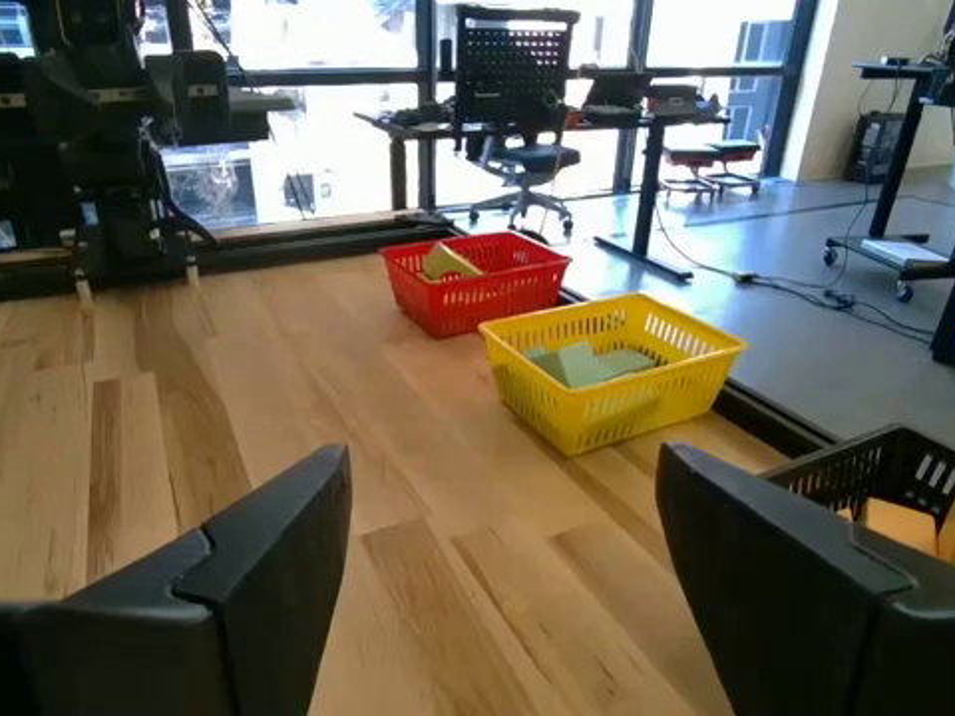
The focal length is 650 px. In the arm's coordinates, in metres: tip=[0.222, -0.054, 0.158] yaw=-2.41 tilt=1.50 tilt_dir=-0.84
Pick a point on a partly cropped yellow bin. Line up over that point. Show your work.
Partly cropped yellow bin: at (593, 416)
Going straight down, the gripper lands: below the picture
Gap right in the picture ≈ 0.080 m
Gap up in the picture ≈ 0.258 m
Picture right, in the arm's axes = (cos(yaw), sin(yaw)) = (cos(-2.41), sin(-2.41)) = (-0.744, -0.668)
Picture up, in the arm's axes = (-sin(yaw), cos(yaw)) = (0.668, -0.744)
Move = gap right * picture right + gap up * picture up = 0.080 * (-0.744, -0.668) + 0.258 * (0.668, -0.744) = (0.113, -0.245) m
Target = tip + move = (0.222, -0.054) + (0.113, -0.245) = (0.335, -0.299) m
Length of the move = sqrt(0.113^2 + (-0.245)^2) = 0.270 m
Already lined up (within 0.02 m)? 0.270 >= 0.02, so no
